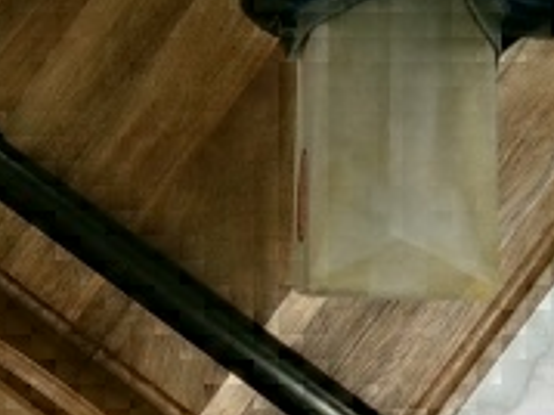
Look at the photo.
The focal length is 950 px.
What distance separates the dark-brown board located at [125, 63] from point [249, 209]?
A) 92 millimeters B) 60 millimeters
A) 92 millimeters
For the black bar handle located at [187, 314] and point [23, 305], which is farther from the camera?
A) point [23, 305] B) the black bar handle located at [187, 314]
A) point [23, 305]
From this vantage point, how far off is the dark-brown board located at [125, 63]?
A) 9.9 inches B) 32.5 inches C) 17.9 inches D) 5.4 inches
C) 17.9 inches
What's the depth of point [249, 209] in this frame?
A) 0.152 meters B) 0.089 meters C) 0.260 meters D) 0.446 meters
D) 0.446 meters
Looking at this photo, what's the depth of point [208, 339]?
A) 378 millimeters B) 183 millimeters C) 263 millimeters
A) 378 millimeters
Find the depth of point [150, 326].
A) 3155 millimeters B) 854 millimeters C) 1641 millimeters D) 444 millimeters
D) 444 millimeters
